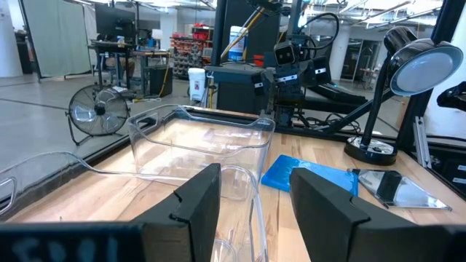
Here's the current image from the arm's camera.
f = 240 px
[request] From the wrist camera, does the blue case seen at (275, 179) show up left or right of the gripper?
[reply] Easy: right.
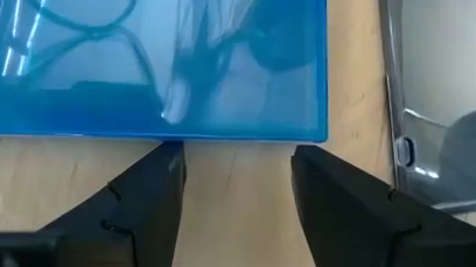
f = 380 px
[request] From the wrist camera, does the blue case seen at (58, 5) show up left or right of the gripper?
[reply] Easy: left.
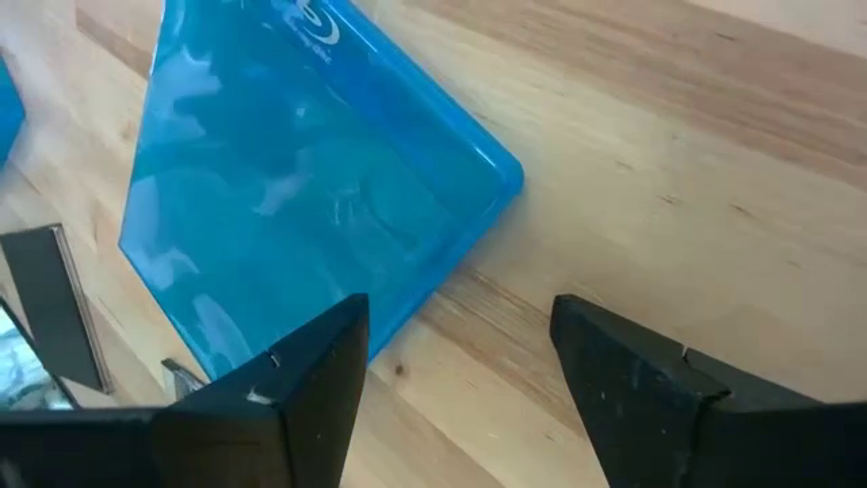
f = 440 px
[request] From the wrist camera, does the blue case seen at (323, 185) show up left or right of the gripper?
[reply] Easy: left.
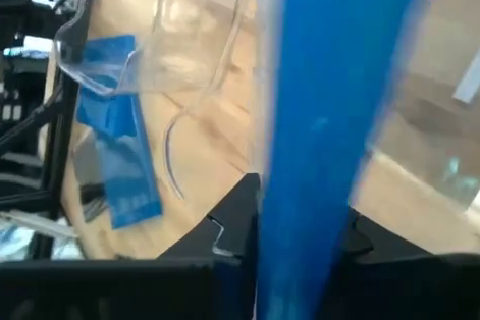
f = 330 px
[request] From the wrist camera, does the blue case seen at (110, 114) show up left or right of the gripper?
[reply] Easy: left.
